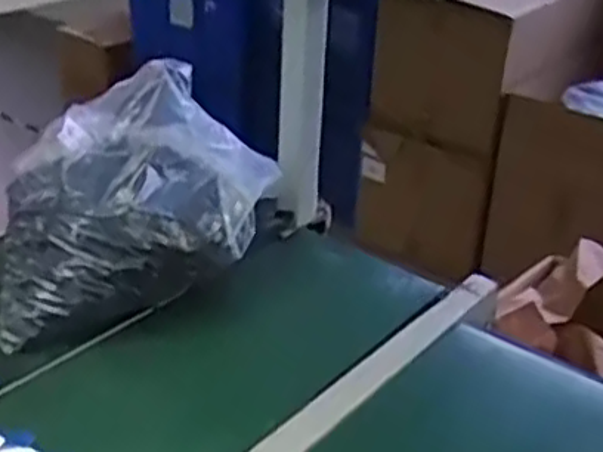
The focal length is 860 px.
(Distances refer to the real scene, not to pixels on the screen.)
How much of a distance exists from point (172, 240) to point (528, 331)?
25.92 inches

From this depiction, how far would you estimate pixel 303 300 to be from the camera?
1.18 meters

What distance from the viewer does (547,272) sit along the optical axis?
1.45 metres

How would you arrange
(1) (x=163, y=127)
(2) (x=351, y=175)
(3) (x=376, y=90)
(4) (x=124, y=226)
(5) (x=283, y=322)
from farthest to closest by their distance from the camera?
(2) (x=351, y=175) → (3) (x=376, y=90) → (5) (x=283, y=322) → (1) (x=163, y=127) → (4) (x=124, y=226)

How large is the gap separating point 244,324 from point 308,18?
0.42 metres

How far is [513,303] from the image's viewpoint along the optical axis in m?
1.40

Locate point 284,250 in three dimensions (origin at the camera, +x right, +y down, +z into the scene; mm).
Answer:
(-23, 33, 1151)

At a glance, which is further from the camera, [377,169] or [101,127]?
[377,169]

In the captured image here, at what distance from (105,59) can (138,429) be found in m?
1.61

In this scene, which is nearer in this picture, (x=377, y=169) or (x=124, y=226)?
(x=124, y=226)

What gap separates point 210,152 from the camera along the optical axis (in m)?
1.04

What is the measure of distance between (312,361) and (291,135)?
0.32 metres

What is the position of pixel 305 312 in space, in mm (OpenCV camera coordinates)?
(5, 119, 1184)

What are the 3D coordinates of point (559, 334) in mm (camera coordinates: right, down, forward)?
(427, 180, 1408)

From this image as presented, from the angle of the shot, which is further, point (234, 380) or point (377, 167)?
point (377, 167)

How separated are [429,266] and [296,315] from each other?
1.10 meters

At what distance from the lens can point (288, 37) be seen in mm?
1068

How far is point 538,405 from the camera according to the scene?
0.92 m

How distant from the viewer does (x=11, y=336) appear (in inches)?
36.18

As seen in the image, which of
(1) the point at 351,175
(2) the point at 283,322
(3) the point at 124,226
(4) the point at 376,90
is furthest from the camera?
(1) the point at 351,175

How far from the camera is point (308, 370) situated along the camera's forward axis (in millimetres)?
1206

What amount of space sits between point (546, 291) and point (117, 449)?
0.77m

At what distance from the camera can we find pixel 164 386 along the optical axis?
1163 millimetres
